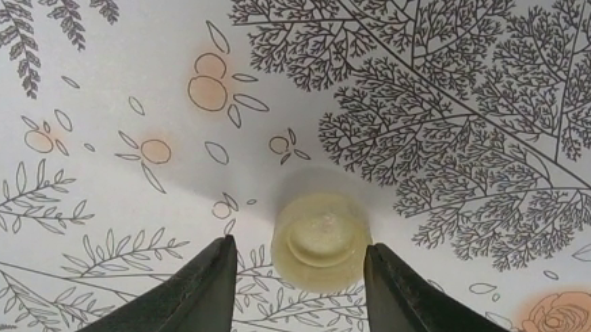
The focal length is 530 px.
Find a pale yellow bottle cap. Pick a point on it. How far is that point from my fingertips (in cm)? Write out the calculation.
Where the fingertips would meet: pixel (298, 250), depth ≈ 14.9 cm
Pale yellow bottle cap: pixel (321, 237), depth ≈ 16.1 cm
Ahead = object depth - fingertip depth = 16.1 - 14.9 = 1.2 cm
Right of the fingertips ≈ 0.7 cm
Down from the fingertips ≈ -0.2 cm
Distance = √(ahead² + right² + down²) = √(1.2² + 0.7² + (-0.2)²) = 1.4 cm
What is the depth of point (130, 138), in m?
0.153
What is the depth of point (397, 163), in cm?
15.5
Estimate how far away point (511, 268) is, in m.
0.173
